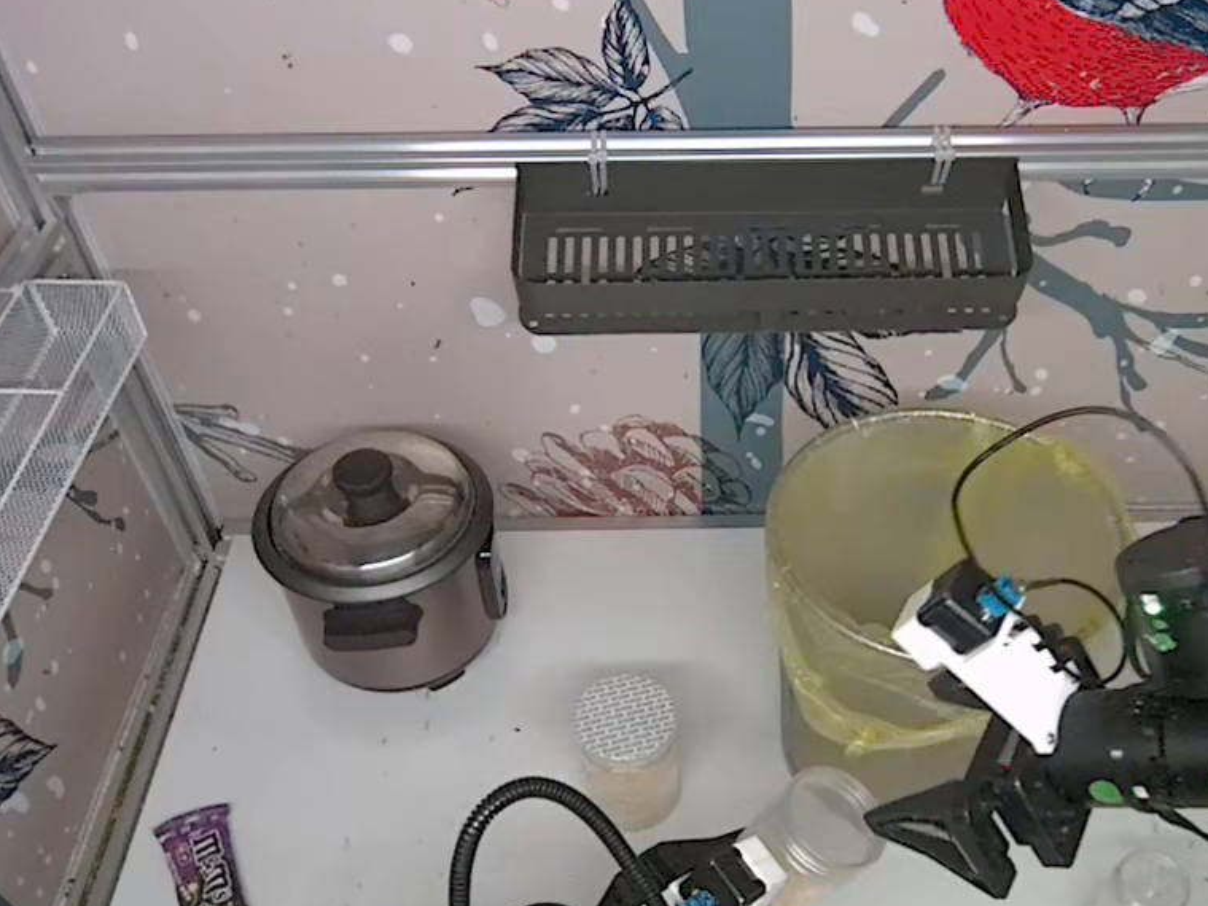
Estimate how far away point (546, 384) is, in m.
1.159
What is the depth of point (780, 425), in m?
1.208
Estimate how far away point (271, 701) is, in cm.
110.4
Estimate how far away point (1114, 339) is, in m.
1.128
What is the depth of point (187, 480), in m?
1.222
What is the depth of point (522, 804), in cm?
53.9
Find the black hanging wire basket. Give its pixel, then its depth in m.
(697, 246), 1.080 m
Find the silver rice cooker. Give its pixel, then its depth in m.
(377, 542), 0.987 m
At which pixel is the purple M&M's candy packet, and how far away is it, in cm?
(209, 895), 94.7 cm
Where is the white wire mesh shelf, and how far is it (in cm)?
(59, 346), 94.8 cm
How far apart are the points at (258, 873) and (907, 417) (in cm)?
65.6
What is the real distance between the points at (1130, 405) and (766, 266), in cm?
41.1
